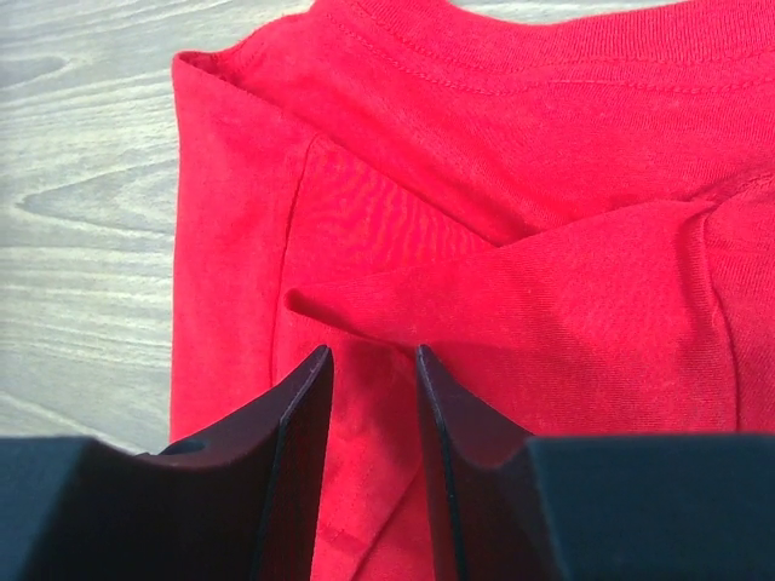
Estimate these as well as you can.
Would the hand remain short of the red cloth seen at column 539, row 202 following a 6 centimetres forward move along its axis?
Nope
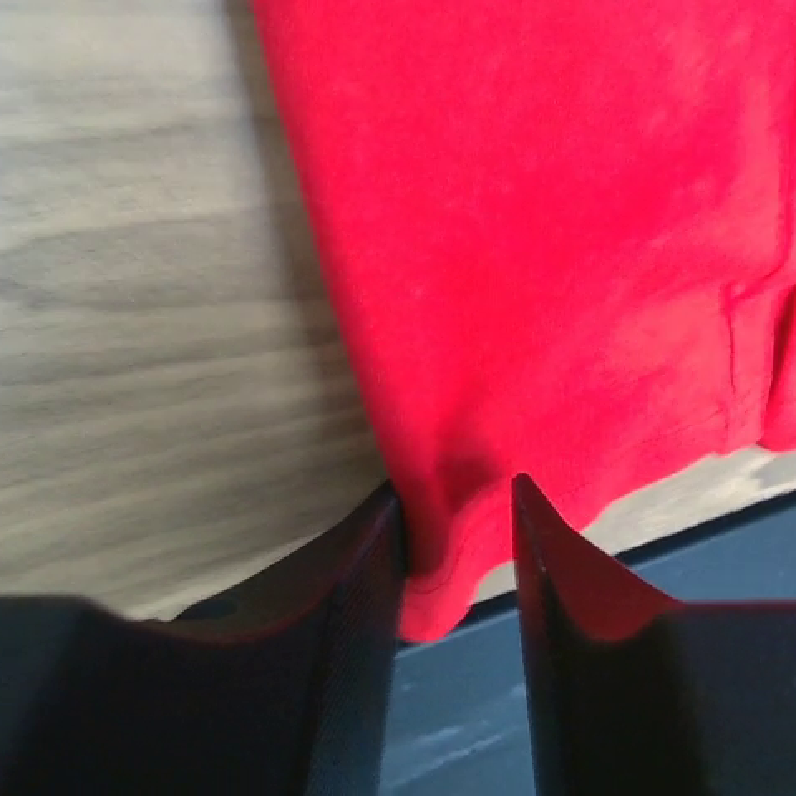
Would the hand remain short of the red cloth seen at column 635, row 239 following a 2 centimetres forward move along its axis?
Yep
